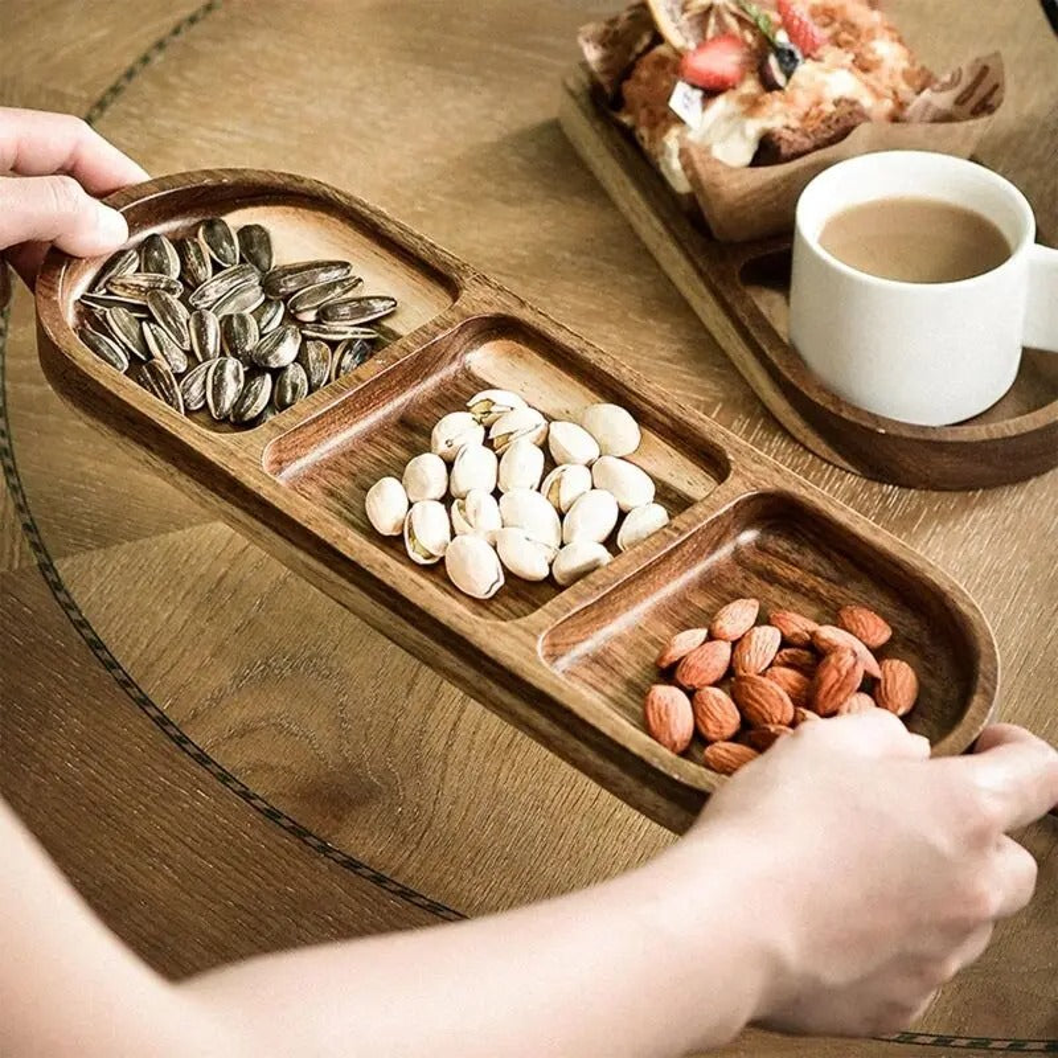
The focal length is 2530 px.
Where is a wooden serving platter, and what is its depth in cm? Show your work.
Pixel: (520, 627)
Edge pixels: (50, 263), (976, 733)
Size in pixels = √((976 − 50)² + (733 − 263)²) = 1038 px
Physical size ≈ 30.0 cm
Distance from the camera = focal length × physical size ÷ size in pixels = 2530 × 30.0 ÷ 1038 = 73.1 cm
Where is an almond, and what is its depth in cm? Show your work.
Pixel: (836, 681)
Edge pixels: (819, 713), (851, 651)
Size in pixels = √((851 − 819)² + (713 − 651)²) = 70 px
Physical size ≈ 1.9 cm
Distance from the camera = focal length × physical size ÷ size in pixels = 2530 × 1.9 ÷ 70 = 68.7 cm
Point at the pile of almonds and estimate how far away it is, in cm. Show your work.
Pixel: (771, 679)
Edge pixels: (647, 705), (906, 663)
Size in pixels = √((906 − 647)² + (705 − 663)²) = 262 px
Physical size ≈ 7.2 cm
Distance from the camera = focal length × physical size ÷ size in pixels = 2530 × 7.2 ÷ 262 = 69.5 cm
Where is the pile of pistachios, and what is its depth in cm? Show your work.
Pixel: (519, 495)
Edge pixels: (365, 508), (651, 479)
Size in pixels = √((651 − 365)² + (508 − 479)²) = 287 px
Physical size ≈ 8.4 cm
Distance from the camera = focal length × physical size ÷ size in pixels = 2530 × 8.4 ÷ 287 = 74.0 cm
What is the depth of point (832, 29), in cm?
89.3
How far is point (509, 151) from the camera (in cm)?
94.2
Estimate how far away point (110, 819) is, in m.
0.771
